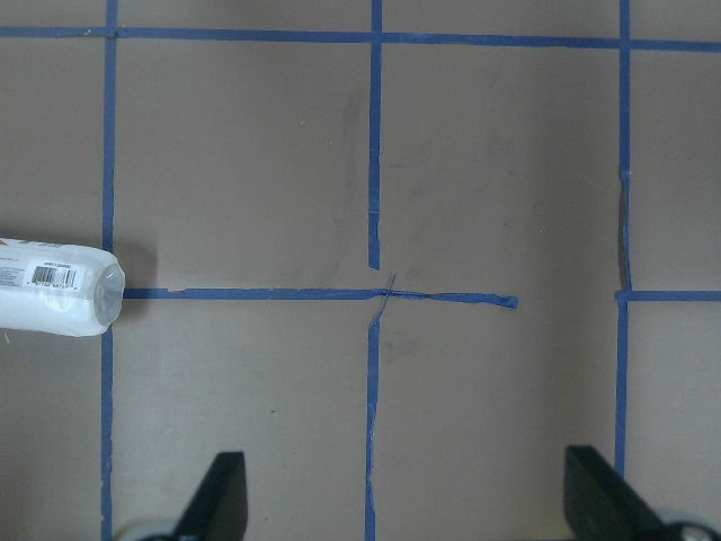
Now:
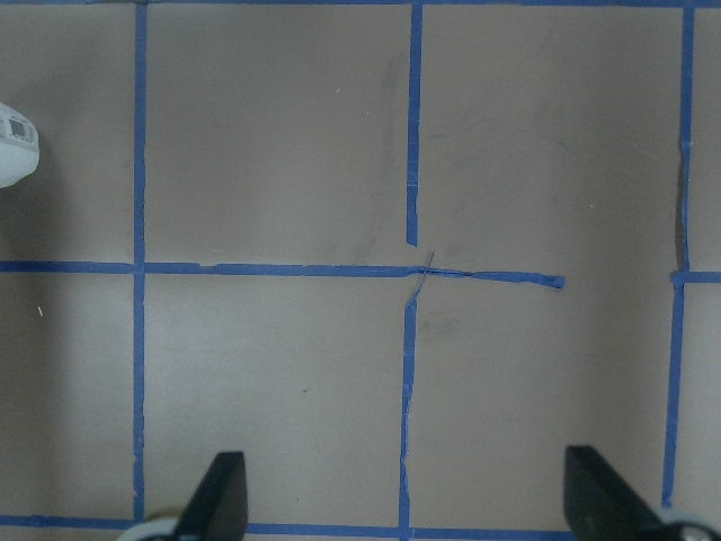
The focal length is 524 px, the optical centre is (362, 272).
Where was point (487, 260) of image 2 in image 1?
[445, 283]
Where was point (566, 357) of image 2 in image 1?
[521, 374]
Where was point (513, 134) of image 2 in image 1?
[467, 164]
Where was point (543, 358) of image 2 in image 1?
[500, 375]
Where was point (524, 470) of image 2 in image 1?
[484, 483]
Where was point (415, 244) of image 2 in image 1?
[377, 267]
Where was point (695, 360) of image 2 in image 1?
[640, 373]
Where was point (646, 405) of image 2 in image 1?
[596, 417]
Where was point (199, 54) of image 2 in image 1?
[168, 87]
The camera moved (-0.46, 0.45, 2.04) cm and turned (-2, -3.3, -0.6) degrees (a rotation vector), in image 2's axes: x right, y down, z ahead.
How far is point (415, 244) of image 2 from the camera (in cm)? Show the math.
Same point in image 1: (377, 267)
Lens distortion: small
Without the rotation = (377, 267) rotated by (2, 3.3, 0.6) degrees = (407, 249)
Parallax in x = 407 − 415 = -8 px, too small to triangulate
Estimated depth ≈ 46.3 cm
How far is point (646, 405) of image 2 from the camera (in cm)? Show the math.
Same point in image 1: (596, 417)
Lens distortion: small
Without the rotation = (596, 417) rotated by (2, 3.3, 0.6) degrees = (629, 404)
Parallax in x = 629 − 646 = -17 px
Pixels from centre = 629 − 362 = 267 px
Depth = (focal length × move right − pixels from centre × move ahead) / parallax = (524 × (-0.46) − 267 × 2.04) / (-17) = (-241.04 − 544.68) / (-17) = -785.72 / (-17) = 46.2 cm
